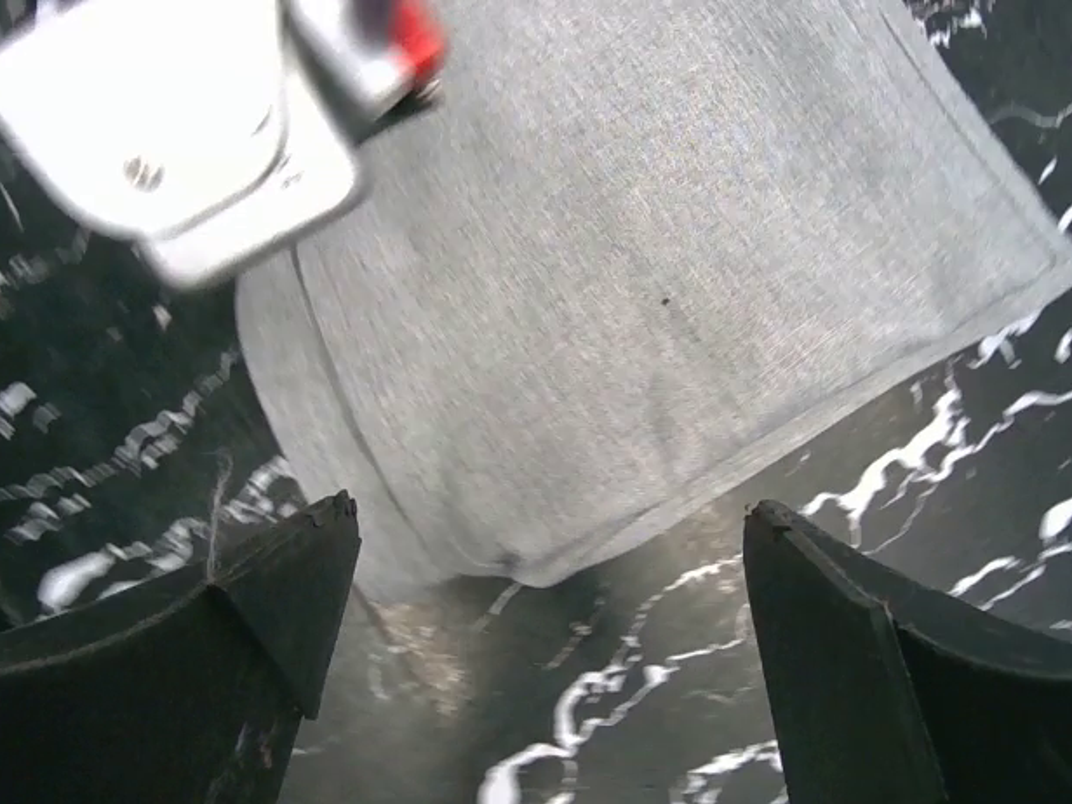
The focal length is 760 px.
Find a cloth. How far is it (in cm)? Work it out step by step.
Location: (703, 218)
Edge pixels: (275, 430), (926, 43)
Size in the image = √((926 - 275)² + (430 - 43)²) = 757 px
Real size ≈ 28.9 cm
Depth = focal length · real size / size in the image = 760 · 28.9 / 757 = 29.0 cm
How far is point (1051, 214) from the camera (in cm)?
29.2
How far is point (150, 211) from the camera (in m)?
0.125
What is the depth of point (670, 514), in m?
0.275
